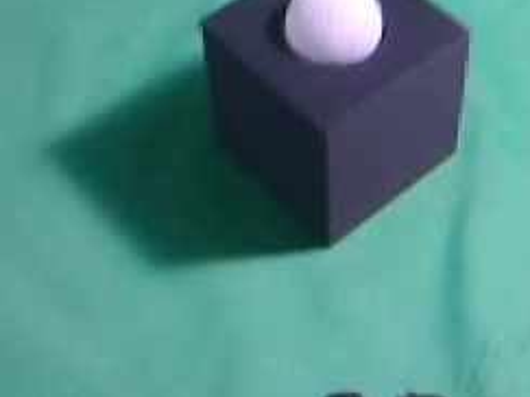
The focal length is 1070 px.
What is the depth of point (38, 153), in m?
0.510
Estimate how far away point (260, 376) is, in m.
0.439
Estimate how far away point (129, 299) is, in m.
0.461
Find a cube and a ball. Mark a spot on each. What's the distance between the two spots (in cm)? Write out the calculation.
Cube: pixel (334, 140), depth ~ 42.4 cm
Ball: pixel (334, 9), depth ~ 43.6 cm
Gap in the image plane ~ 5.4 cm
Depth gap = 43.6 - 42.4 = 1.2 cm
Total distance = sqrt(gap in the image plane**2 + depth gap**2) = sqrt(5.4**2 + 1.2**2) = 5.5 cm
